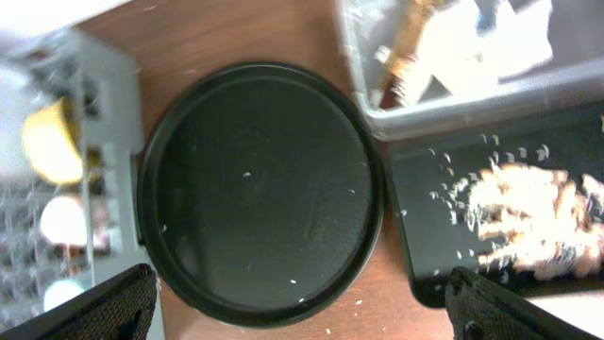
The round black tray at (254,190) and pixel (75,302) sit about 365 millimeters from each other.
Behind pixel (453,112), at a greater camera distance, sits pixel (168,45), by 135 millimeters.
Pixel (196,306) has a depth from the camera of 425 millimeters.
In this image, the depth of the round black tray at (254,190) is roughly 432 millimeters.
